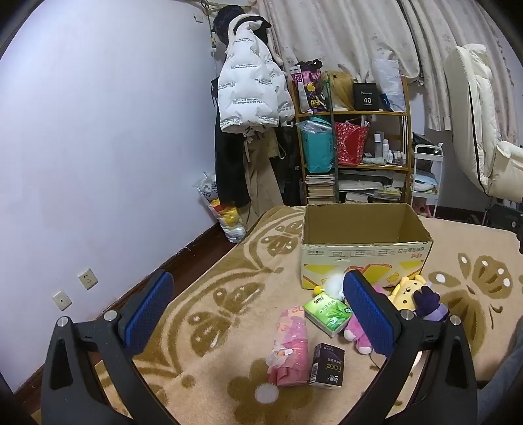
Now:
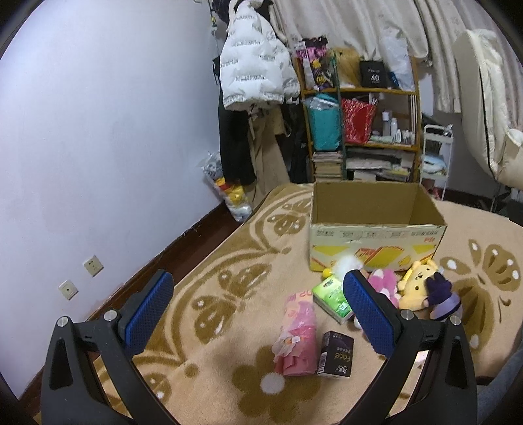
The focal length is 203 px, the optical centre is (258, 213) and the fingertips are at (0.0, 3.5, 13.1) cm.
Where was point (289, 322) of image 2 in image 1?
[282, 336]
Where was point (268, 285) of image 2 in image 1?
[261, 302]
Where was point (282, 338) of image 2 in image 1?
[275, 351]
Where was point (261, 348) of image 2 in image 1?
[255, 360]
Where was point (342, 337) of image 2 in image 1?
[333, 349]
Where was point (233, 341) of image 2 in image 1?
[228, 354]
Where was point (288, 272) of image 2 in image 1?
[281, 289]
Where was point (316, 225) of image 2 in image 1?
[307, 245]
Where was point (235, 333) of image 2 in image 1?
[230, 347]
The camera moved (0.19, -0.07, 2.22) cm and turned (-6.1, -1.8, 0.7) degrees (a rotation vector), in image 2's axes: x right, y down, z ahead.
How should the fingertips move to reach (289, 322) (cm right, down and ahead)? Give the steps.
Match in image 1: (282, 336)
Lens distortion: too large to triangulate
Estimated depth ≈ 26.3 cm
Right of the camera ≈ 4.5 cm
Down from the camera ≈ 16.0 cm
From the fingertips = (right, down, depth) − fingertips = (4.5, 16.0, 26.3) − (0.0, 3.5, 13.1) = (4.5, 12.5, 13.2) cm
Between the fingers? no
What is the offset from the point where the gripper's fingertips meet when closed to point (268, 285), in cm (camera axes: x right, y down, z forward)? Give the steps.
Match in image 1: (261, 302)
Lens distortion: small
With the camera's turn undone = (261, 302) rotated by (6.1, 1.8, -0.7) degrees = (268, 277)
Disparity in y = 277 − 285 = -8 px, too small to triangulate
Estimated depth ≈ 34.3 cm
Right of the camera ≈ 1.7 cm
Down from the camera ≈ 12.8 cm
From the fingertips = (right, down, depth) − fingertips = (1.7, 12.8, 34.3) − (0.0, 3.5, 13.1) = (1.7, 9.3, 21.2) cm
Between the fingers? no
